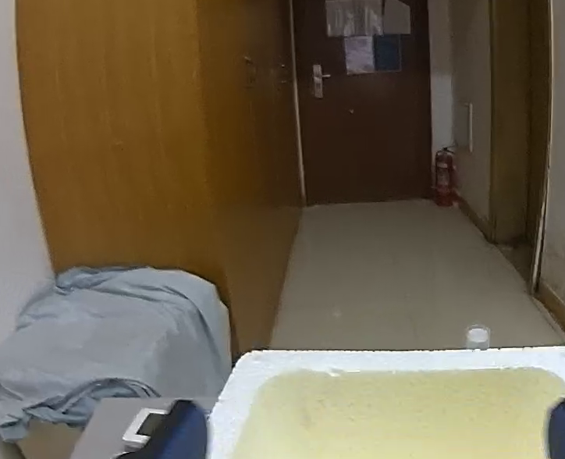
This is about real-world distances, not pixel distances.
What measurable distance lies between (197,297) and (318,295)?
116.8 cm

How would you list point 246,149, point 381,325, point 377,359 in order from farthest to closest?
1. point 381,325
2. point 246,149
3. point 377,359

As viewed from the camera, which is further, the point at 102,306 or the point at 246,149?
the point at 246,149

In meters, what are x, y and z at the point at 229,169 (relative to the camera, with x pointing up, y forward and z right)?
(0.194, 1.555, -0.174)

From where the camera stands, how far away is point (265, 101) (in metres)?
2.293

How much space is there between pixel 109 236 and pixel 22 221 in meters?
0.287

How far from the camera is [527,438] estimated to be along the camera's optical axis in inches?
7.99

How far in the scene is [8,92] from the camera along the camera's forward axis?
4.022 feet

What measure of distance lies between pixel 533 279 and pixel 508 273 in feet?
0.976

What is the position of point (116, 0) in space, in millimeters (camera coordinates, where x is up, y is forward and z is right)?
(634, 1180, -486)

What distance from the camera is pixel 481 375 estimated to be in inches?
8.20

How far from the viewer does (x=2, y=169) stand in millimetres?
1215

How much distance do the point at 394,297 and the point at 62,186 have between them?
158.3 centimetres

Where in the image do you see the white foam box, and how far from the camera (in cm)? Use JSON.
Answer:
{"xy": [247, 383], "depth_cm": 22.4}

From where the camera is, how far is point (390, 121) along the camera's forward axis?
12.048 ft

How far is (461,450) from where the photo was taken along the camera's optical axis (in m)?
0.221

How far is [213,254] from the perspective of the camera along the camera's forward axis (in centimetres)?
138.2

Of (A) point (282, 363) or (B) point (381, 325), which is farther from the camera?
(B) point (381, 325)
